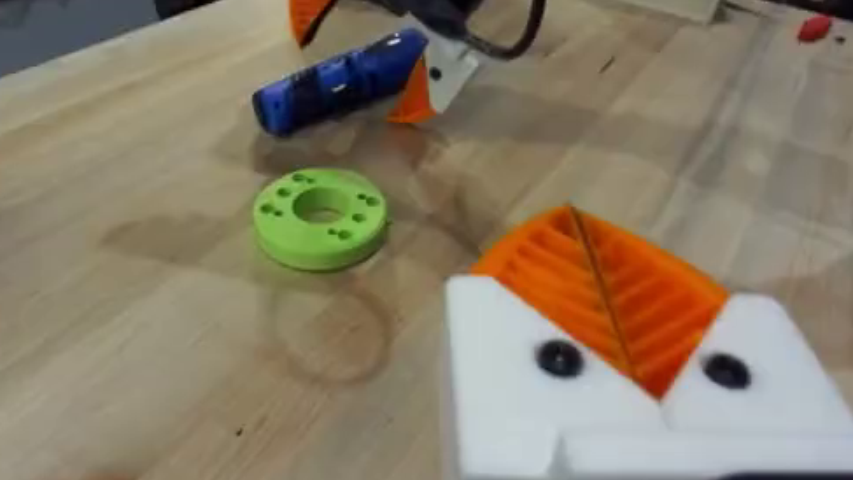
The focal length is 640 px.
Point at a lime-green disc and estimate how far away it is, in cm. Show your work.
Location: (319, 207)
Edge pixels: (254, 219), (387, 219)
Span in pixels = 387 - 254 = 133 px
Physical span ≈ 8.5 cm
Depth = focal length * physical span / span in pixels = 640 * 8.5 / 133 = 40.9 cm
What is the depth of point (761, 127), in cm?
58.6
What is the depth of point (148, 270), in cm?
39.3
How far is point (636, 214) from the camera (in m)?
0.469
